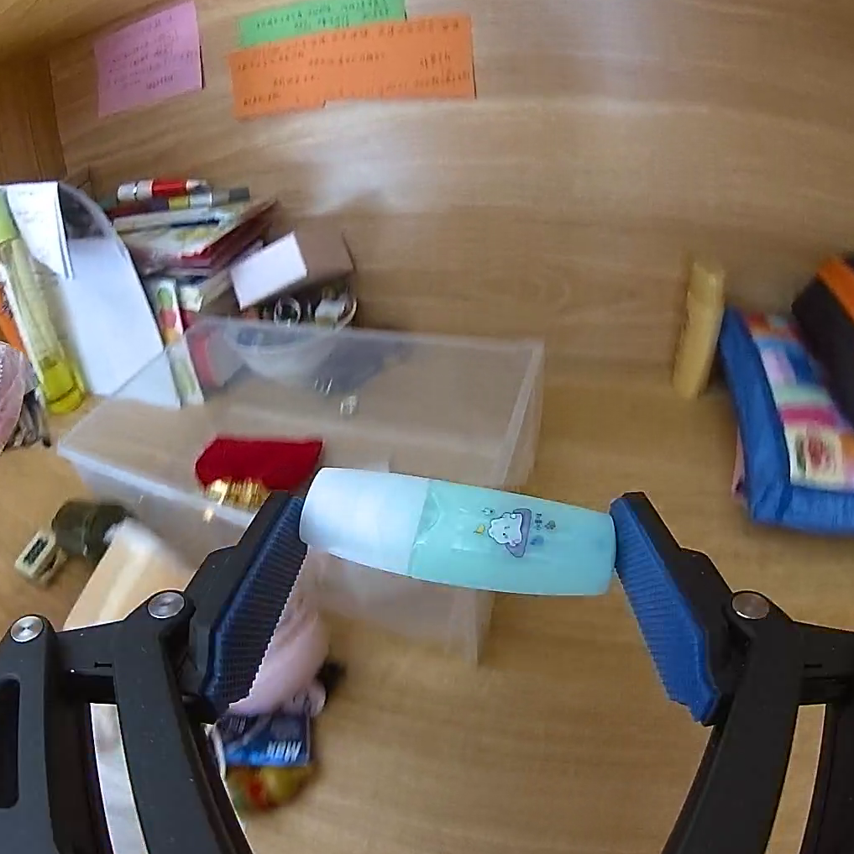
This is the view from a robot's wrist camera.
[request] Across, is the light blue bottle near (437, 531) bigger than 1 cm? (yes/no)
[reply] Yes
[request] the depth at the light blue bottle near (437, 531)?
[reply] Around 10.5 cm
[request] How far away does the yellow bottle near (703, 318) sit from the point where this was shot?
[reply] Around 32.8 cm
